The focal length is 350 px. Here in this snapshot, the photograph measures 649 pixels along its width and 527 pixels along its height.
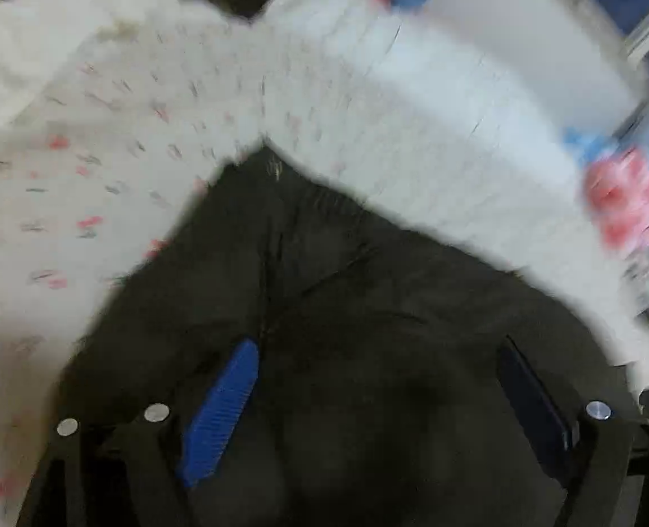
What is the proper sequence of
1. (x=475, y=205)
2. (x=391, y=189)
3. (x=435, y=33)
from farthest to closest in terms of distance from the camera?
(x=435, y=33), (x=475, y=205), (x=391, y=189)

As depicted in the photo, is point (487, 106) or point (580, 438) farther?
point (487, 106)

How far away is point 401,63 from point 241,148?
45.7cm

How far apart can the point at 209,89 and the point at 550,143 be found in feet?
2.61

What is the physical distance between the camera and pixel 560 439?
2.38 inches

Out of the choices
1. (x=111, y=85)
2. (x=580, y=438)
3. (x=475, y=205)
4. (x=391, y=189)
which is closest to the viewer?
(x=580, y=438)

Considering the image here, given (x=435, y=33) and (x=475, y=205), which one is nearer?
(x=475, y=205)

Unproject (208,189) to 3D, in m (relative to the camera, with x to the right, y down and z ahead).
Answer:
(-0.080, -0.049, 0.226)

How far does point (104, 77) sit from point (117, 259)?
17.0 cm

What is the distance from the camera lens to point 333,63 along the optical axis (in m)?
0.46

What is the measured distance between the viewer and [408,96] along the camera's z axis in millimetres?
508

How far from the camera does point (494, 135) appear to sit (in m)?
0.61

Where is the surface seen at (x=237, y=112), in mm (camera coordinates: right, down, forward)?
(-83, -135, 290)

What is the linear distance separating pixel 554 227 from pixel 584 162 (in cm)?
45.1

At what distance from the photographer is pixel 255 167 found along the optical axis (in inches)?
10.17

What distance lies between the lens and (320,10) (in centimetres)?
52.5

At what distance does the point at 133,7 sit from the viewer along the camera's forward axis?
241 mm

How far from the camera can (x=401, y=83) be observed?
0.53 metres

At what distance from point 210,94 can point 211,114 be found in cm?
3.1

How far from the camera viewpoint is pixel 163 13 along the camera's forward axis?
0.983ft

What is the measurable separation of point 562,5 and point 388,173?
3.207ft

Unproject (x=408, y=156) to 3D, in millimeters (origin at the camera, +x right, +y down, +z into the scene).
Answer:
(99, -128, 397)

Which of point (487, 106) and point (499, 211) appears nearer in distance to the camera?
point (499, 211)
